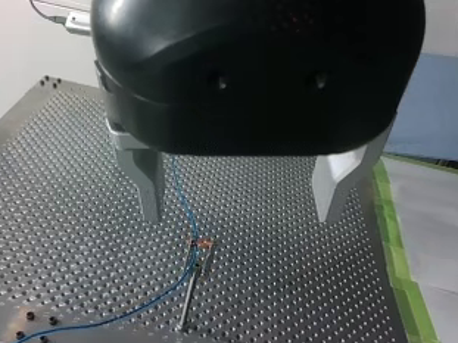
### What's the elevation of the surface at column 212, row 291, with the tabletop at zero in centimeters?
0

